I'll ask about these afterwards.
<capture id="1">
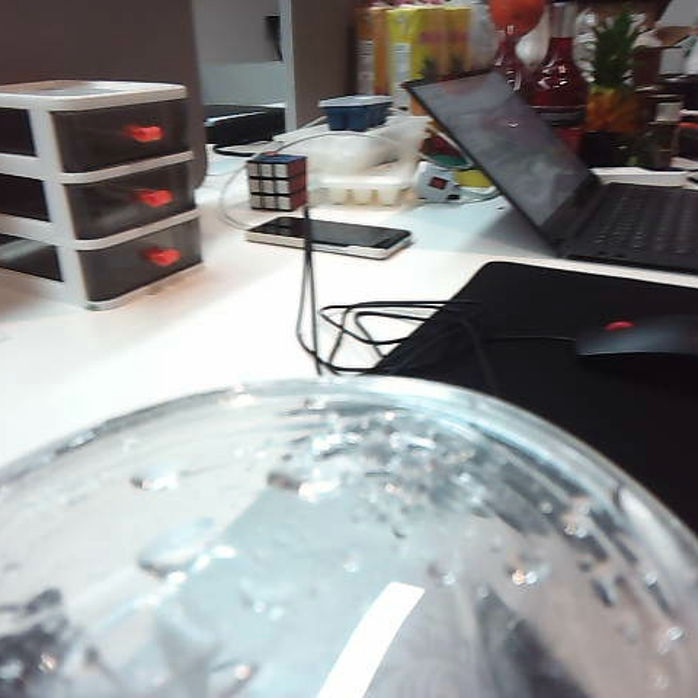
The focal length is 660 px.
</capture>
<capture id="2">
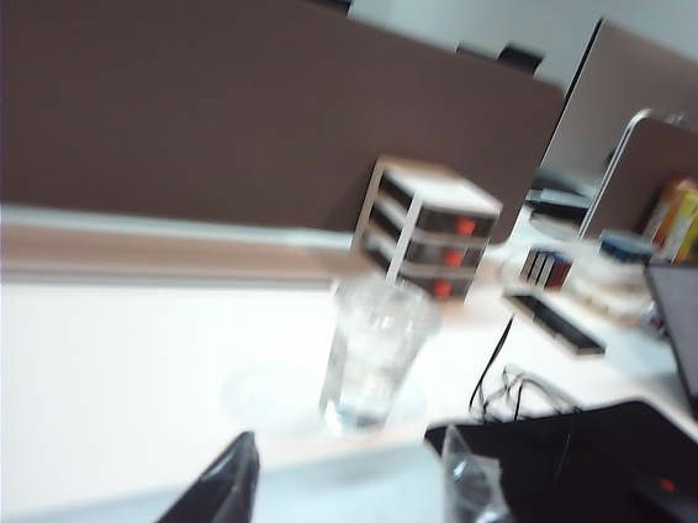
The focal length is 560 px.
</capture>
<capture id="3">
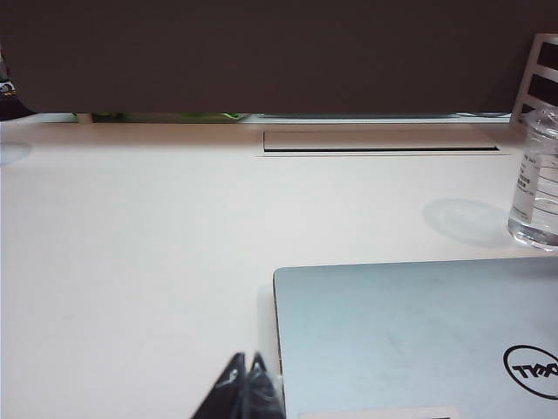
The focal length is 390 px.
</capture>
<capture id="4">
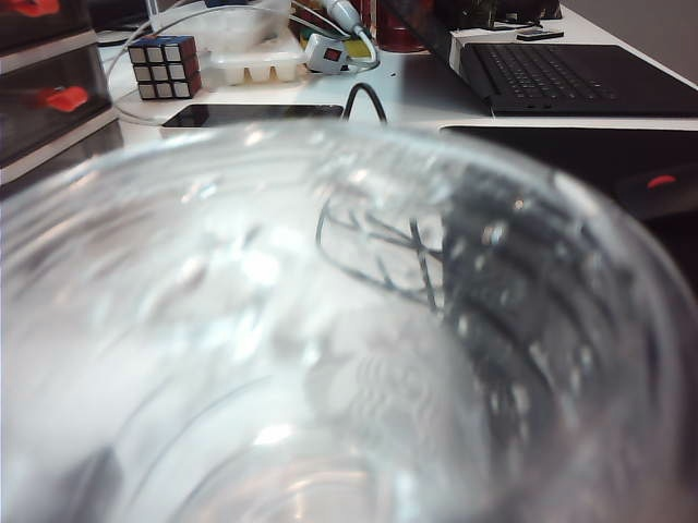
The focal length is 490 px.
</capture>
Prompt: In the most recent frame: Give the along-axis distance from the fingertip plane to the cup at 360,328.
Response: Roughly 14.4 centimeters ahead of the tips.

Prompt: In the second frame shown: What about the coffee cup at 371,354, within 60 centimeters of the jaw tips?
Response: Yes

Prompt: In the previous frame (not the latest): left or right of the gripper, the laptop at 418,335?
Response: Right, judging by the image.

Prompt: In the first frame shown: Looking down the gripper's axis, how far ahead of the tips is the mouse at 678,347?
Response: Roughly 27.2 centimeters ahead of the tips.

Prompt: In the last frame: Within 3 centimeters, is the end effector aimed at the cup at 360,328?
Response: No

